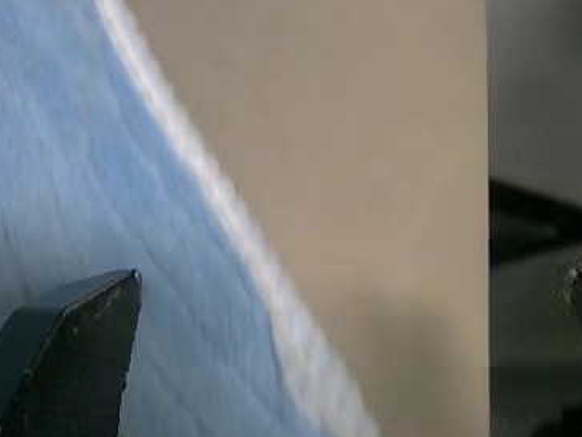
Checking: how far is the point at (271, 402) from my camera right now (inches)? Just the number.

4.8

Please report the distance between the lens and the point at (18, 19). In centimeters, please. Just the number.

16.3

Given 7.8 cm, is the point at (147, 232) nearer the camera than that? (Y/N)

N

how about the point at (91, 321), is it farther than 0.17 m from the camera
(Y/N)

N

